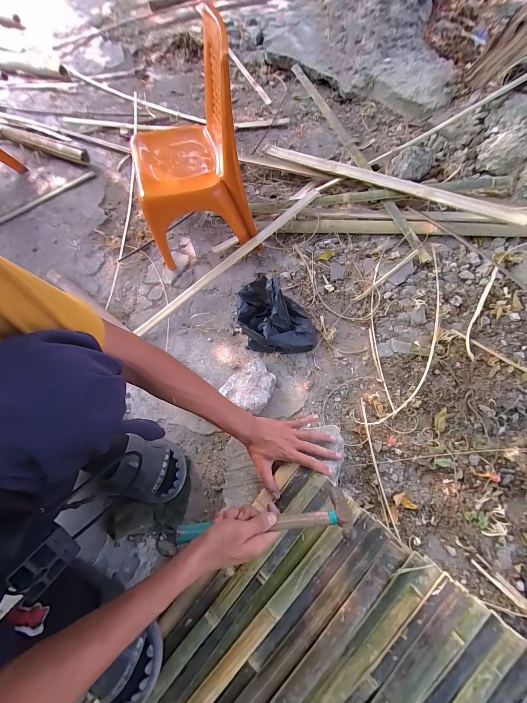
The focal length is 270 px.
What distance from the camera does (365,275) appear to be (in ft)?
2.445

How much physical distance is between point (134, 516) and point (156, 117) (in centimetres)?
155.0

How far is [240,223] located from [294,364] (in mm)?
444

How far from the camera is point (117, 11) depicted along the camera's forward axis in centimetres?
169.2

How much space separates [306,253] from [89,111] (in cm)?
138.6

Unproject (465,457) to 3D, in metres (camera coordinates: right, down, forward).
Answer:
(0.432, 0.226, 0.580)

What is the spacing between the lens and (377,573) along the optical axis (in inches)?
18.39

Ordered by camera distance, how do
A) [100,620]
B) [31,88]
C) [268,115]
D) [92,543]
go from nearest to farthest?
[100,620], [92,543], [268,115], [31,88]

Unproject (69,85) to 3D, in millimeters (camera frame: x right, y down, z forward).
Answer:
(-998, -1367, 1392)

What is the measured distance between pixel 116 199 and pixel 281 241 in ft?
2.269

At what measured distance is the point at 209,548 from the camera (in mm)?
381

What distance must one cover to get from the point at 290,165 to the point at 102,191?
28.66 inches

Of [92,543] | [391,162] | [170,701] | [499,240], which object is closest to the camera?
[170,701]

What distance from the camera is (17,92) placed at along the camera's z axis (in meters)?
1.374

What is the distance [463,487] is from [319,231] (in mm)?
734

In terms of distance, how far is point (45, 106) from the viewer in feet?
4.560

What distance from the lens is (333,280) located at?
0.760 m

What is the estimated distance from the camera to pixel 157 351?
42.7 centimetres

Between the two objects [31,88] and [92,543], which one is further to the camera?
[31,88]

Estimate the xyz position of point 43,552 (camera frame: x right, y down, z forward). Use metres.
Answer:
(-0.249, 0.227, 0.306)

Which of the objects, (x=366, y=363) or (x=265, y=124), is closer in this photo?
(x=366, y=363)

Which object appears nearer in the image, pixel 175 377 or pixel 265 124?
pixel 175 377

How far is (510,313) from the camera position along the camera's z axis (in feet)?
2.112
